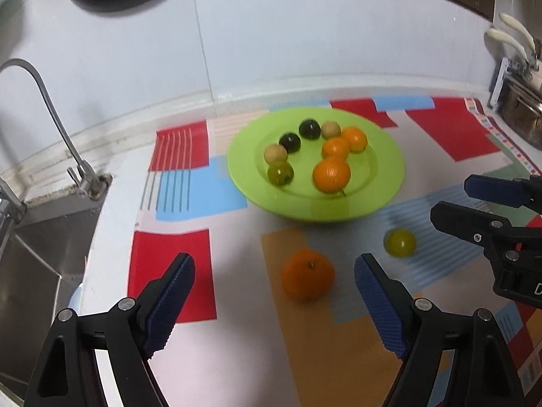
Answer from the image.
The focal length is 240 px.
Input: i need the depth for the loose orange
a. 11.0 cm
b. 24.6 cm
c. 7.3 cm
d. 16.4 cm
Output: d
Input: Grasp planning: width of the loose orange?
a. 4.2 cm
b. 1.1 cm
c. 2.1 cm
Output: a
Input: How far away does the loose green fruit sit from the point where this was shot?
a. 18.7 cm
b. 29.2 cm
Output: a
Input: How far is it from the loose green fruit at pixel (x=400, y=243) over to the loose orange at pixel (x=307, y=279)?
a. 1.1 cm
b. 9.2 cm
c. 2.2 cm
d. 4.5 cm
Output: b
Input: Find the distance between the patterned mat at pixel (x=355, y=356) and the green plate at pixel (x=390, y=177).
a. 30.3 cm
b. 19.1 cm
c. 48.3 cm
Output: b
